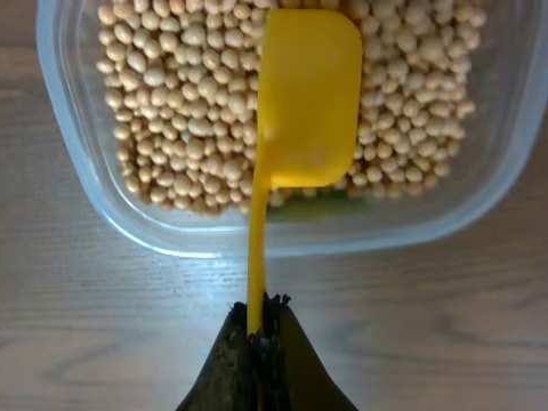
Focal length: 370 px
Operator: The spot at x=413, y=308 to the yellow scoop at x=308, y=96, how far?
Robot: 20.3 centimetres.
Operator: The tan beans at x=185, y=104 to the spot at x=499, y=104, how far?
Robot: 11.3 centimetres.
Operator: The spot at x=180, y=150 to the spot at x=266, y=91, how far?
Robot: 4.1 centimetres.
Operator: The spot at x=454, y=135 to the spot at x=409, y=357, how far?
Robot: 21.5 centimetres.
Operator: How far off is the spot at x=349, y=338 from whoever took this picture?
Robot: 28.7 centimetres.
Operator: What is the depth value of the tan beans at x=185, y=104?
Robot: 13.8 centimetres.
